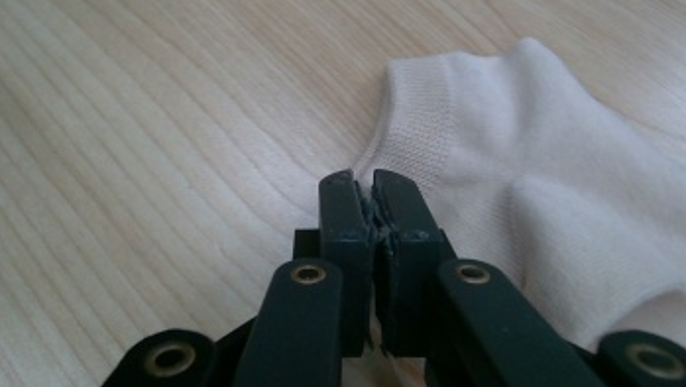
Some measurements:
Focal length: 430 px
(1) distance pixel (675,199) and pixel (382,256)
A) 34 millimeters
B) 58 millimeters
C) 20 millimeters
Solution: B
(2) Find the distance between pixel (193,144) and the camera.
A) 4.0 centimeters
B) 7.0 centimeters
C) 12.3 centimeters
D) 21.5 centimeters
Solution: C
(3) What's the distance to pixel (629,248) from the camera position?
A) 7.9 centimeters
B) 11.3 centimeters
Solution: A
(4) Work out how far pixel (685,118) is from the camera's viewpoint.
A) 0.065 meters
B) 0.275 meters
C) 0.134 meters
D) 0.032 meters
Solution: C
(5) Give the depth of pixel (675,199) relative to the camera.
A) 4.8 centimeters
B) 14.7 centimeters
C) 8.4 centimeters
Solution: C
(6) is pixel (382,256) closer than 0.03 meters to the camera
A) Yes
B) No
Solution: B
